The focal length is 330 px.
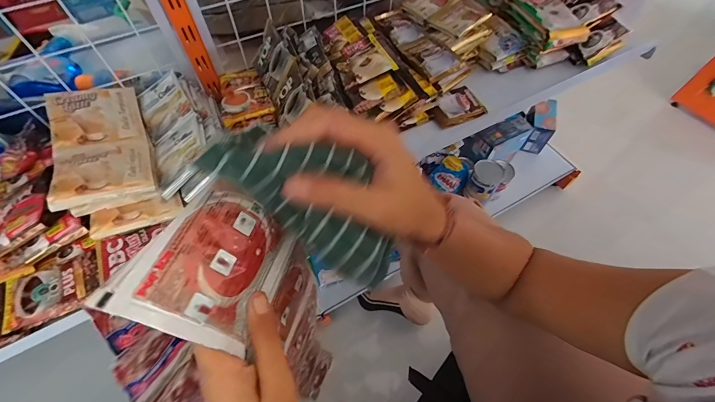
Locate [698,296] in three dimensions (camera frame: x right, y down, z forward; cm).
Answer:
(22.1, 6.2, 21.3)

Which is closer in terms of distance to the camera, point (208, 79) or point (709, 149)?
point (208, 79)

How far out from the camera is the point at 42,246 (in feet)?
1.40

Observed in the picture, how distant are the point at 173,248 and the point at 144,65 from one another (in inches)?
29.67

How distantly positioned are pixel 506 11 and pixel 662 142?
97.3 centimetres

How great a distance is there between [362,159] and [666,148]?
4.779ft

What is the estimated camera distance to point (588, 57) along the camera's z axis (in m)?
0.63

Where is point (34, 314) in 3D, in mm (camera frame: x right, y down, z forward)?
(-386, 135, 393)

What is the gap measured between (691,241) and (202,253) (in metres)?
1.71

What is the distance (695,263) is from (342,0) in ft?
5.16

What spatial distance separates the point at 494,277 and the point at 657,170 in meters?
1.28

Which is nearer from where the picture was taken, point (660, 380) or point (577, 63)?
point (660, 380)

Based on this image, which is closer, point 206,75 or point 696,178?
point 206,75

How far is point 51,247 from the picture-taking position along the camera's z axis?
0.43 metres

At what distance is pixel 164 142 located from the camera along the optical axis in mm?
488

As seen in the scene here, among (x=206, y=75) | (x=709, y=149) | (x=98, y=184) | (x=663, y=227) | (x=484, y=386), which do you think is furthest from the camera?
(x=663, y=227)

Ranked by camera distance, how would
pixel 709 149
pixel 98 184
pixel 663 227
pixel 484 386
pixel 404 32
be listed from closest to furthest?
1. pixel 98 184
2. pixel 484 386
3. pixel 404 32
4. pixel 709 149
5. pixel 663 227

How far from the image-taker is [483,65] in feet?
2.12

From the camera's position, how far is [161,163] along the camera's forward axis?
18.39 inches

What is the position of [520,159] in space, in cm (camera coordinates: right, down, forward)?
(52.7, -13.4, 106.0)

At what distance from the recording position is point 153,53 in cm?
71.0

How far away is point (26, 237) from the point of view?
0.41m

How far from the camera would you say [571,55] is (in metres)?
0.64
